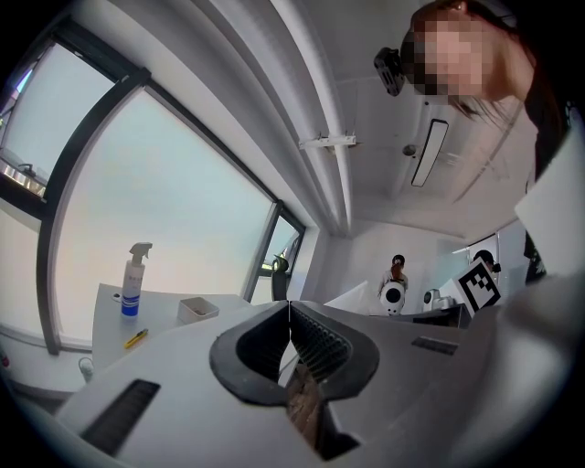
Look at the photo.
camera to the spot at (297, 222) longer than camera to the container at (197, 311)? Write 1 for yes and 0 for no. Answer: 1
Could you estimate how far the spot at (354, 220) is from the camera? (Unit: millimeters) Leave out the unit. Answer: 3010
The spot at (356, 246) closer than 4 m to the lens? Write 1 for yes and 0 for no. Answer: 1
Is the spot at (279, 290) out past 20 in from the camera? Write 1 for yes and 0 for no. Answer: 1
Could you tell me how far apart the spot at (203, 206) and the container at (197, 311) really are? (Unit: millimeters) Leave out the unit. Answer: 769
